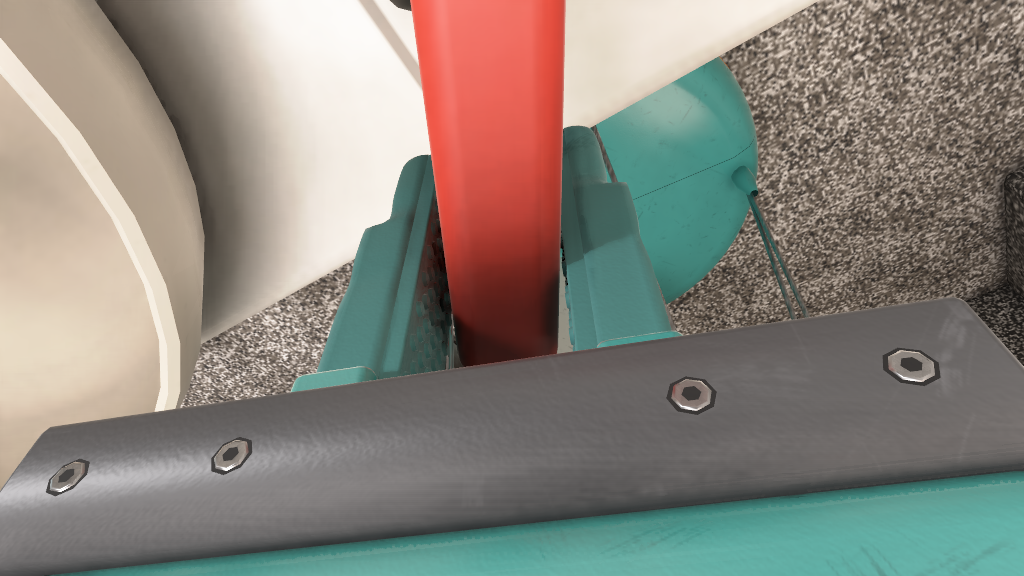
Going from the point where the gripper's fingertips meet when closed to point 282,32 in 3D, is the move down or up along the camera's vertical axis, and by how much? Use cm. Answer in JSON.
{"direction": "up", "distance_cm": 5.6}

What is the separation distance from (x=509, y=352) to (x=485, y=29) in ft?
0.190

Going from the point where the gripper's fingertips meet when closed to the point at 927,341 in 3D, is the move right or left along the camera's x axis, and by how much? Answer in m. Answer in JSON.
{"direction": "right", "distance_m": 0.043}

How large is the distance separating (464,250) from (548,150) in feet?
0.070

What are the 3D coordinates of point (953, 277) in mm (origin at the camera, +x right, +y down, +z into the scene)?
(967, -23, 1298)

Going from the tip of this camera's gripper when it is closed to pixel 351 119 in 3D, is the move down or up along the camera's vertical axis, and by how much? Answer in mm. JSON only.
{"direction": "up", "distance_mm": 33}

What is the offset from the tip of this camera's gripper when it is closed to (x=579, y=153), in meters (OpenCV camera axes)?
(0.017, -0.001, -0.021)

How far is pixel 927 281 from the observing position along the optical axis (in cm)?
130.1

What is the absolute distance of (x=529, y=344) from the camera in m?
0.110

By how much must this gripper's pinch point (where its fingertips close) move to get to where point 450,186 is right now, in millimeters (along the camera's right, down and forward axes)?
(-7, 13, -62)

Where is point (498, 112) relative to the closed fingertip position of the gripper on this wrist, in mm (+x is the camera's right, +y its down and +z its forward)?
(0, 4, -69)

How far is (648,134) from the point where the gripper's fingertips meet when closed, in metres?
0.716

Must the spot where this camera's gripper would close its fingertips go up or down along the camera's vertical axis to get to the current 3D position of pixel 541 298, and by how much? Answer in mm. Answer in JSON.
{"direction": "down", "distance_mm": 30}

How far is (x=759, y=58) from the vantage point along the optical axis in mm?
960

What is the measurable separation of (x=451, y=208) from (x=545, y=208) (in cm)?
1.5

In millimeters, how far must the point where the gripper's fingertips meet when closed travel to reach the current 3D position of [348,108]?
91

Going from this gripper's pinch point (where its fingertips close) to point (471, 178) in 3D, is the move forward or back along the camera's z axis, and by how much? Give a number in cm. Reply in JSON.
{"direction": "back", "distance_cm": 6.3}

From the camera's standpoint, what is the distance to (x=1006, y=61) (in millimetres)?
990

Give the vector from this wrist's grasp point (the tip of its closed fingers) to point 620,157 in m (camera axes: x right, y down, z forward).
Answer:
(0.155, -0.156, 0.685)

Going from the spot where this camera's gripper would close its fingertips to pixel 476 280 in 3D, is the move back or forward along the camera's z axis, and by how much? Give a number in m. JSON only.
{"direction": "back", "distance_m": 0.051}
